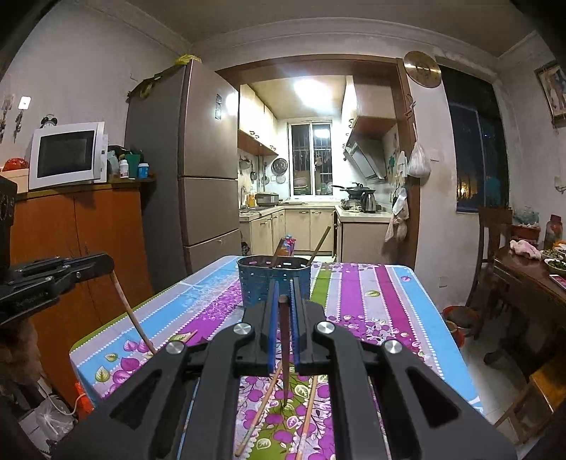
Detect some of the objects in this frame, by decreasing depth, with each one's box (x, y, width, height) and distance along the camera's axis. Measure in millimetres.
1. black wok: [332, 182, 43, 18], 2277 mm
2. silver kettle: [360, 191, 19, 22], 2070 mm
3. white plastic bag: [407, 124, 24, 54], 1249 mm
4. brown refrigerator: [125, 61, 116, 231], 909 mm
5. blue plastic basket: [237, 255, 74, 52], 418 mm

